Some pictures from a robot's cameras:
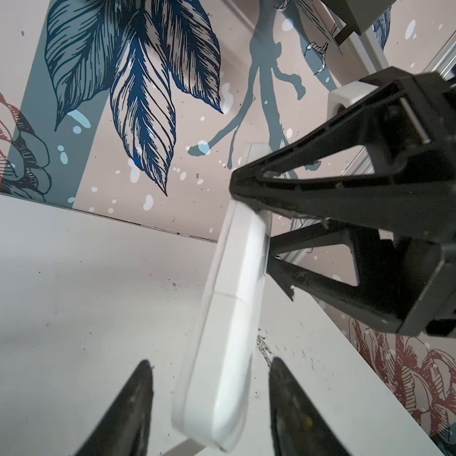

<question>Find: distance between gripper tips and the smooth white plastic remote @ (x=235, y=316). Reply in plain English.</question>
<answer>Distance from the fingertips to the smooth white plastic remote @ (x=235, y=316): 2.5 cm.</answer>
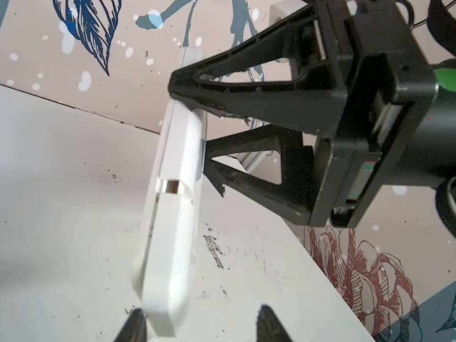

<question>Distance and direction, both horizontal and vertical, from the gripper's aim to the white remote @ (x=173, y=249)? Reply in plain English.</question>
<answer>In the plane perpendicular to the gripper's axis, the tool must move to align with the white remote @ (x=173, y=249) by 0.8 cm left and 1.6 cm up.</answer>
